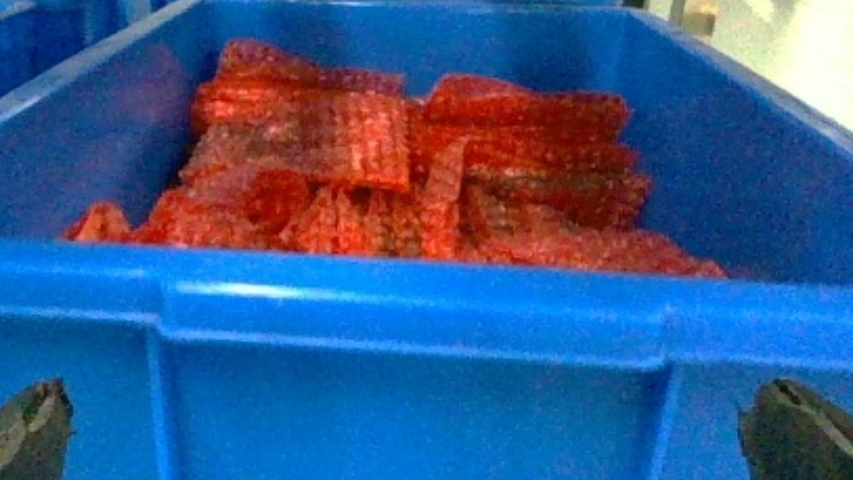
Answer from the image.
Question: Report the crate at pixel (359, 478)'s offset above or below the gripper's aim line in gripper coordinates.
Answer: 4.4 inches down.

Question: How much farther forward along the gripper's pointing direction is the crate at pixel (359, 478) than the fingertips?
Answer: 3.6 inches forward.

